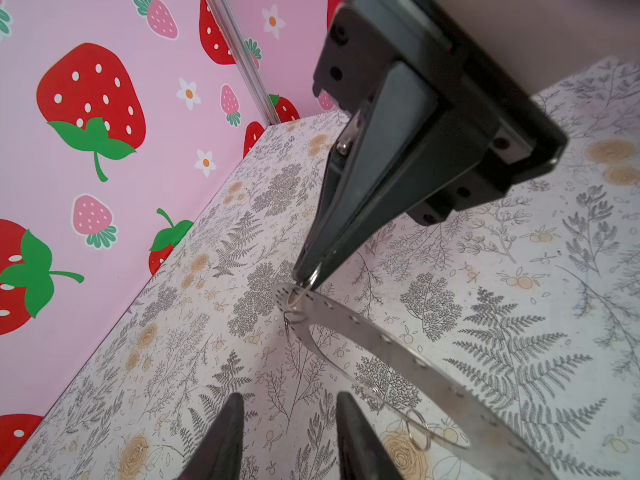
Need depth of pixel 479,391 from the camera. (in inches)
9.4

Pixel 211,183 or pixel 574,415: which one is farther away from the camera?
pixel 211,183

Not the pixel distance, the real one: how far is pixel 211,183 from pixel 271,106, in inches?
12.0

Looking at this photo, what's the depth of pixel 271,106, in inches?
32.2

